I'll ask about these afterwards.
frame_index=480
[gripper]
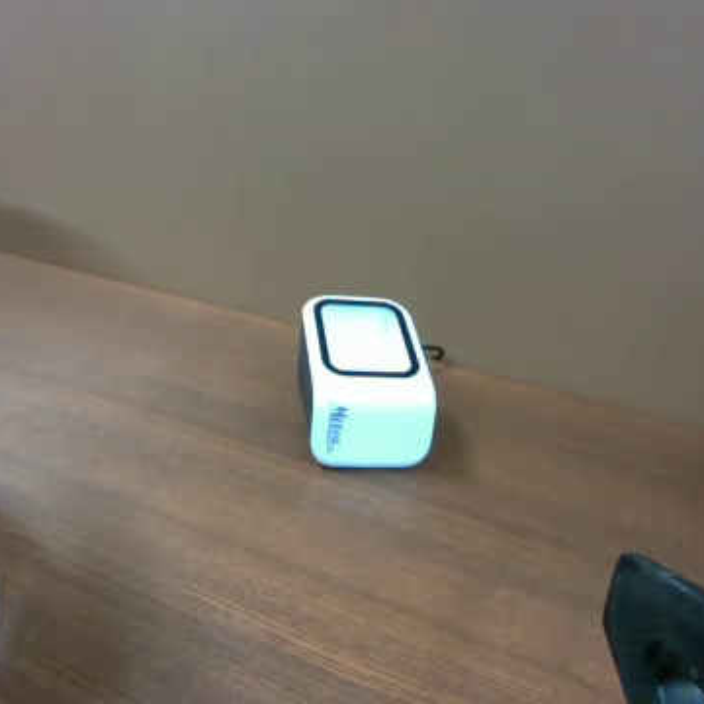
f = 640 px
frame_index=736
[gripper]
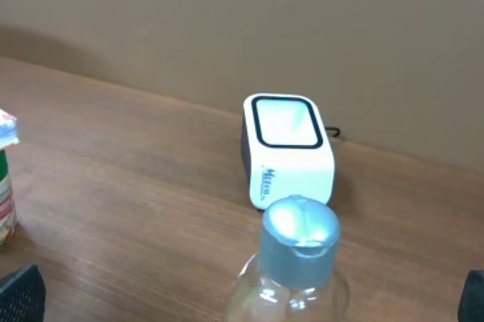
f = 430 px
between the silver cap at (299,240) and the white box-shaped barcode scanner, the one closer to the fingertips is the silver cap.
